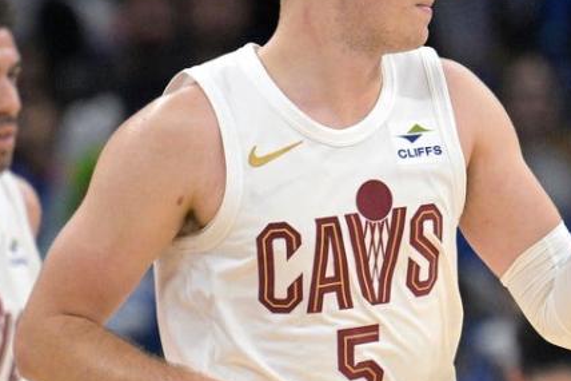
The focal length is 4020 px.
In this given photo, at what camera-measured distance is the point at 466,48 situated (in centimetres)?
2499

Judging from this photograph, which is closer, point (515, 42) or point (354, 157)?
point (354, 157)

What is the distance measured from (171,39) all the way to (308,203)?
14.9 metres

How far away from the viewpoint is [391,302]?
361 inches

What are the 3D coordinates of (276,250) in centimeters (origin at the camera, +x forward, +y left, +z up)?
(902, 2, -13)

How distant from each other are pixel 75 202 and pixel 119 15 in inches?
137

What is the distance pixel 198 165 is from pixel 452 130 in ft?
2.56

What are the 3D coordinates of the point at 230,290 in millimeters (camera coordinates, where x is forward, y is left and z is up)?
(9053, 125, -226)

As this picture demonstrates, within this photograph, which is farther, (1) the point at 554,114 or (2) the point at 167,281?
(1) the point at 554,114

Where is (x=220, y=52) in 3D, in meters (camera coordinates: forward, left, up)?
(23.42, 0.38, 0.80)

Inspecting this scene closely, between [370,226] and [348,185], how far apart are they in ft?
0.36

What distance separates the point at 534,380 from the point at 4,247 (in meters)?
2.46

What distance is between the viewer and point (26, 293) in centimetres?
1176

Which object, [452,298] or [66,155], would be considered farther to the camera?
[66,155]

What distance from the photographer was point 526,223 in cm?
952

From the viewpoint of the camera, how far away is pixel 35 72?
23.4m

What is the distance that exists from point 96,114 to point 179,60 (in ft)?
3.12

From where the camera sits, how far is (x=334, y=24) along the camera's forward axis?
934 centimetres

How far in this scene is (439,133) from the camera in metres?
9.47

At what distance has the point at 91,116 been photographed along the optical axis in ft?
74.3

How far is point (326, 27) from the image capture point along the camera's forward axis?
369 inches
